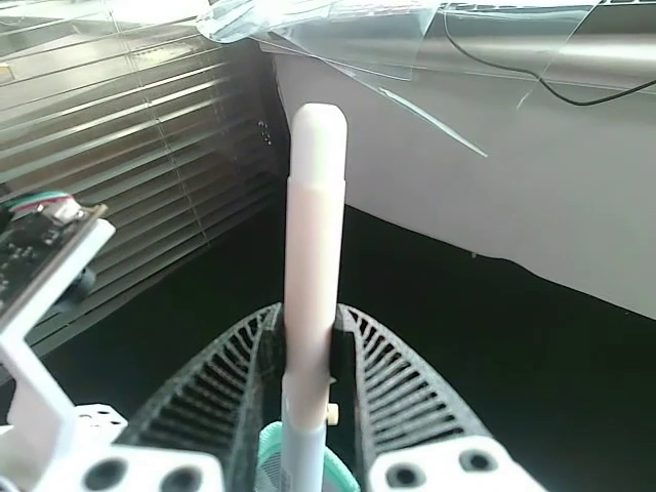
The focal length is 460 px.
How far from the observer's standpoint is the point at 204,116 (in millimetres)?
734

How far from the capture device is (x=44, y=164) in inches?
23.20

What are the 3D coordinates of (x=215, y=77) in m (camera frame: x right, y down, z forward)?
(-0.166, -0.251, 0.726)

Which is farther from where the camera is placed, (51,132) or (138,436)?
(51,132)

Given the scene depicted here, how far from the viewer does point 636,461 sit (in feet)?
1.300

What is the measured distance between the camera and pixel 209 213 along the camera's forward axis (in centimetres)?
80.6

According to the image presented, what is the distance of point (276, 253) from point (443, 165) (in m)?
0.303

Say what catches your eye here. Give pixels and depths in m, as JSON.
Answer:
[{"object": "pen", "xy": [313, 288], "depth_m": 0.123}]

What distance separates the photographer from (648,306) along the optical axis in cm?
51.5

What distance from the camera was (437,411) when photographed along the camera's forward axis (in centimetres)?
9.0

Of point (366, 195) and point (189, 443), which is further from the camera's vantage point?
point (366, 195)

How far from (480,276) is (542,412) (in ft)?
0.701

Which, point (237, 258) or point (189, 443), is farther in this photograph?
point (237, 258)

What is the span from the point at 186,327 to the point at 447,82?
475 millimetres

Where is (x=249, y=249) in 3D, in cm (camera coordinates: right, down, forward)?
(-12.5, 1.8, 79.7)

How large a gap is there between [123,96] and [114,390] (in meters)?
0.386

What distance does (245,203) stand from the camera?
856 mm

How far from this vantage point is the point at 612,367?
1.569 feet
